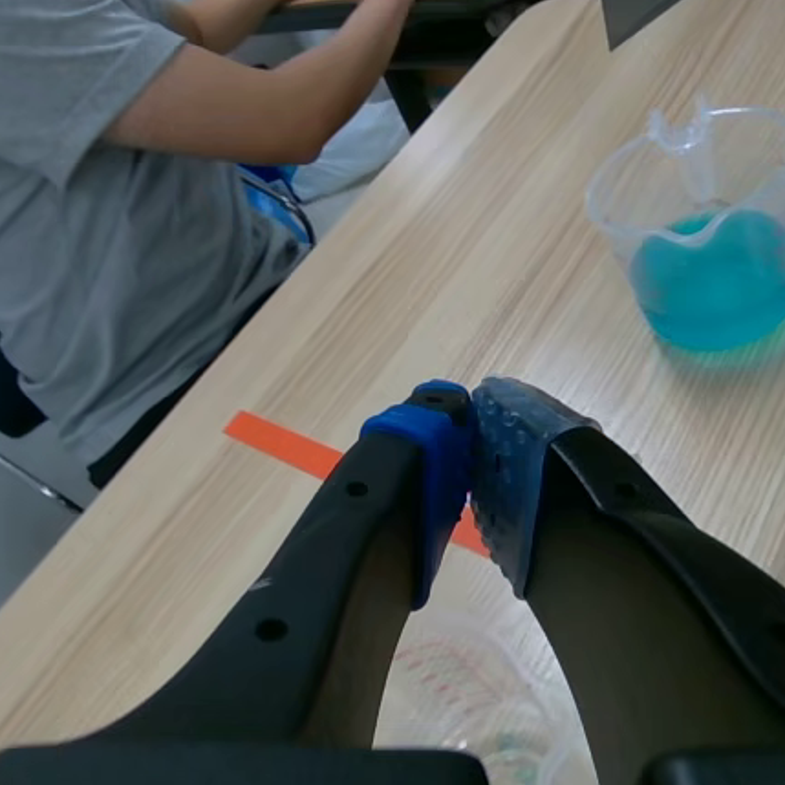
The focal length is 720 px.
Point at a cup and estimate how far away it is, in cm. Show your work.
Location: (690, 202)
Endpoints: (692, 348), (695, 118)
Span in the image = √((695 - 692)² + (348 - 118)²) = 230 px
Actual span ≈ 11.5 cm
Depth = focal length · actual span / span in the image = 720 · 11.5 / 230 = 36.0 cm
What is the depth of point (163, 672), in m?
0.370
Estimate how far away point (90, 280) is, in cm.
72.8
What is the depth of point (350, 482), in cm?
8.5
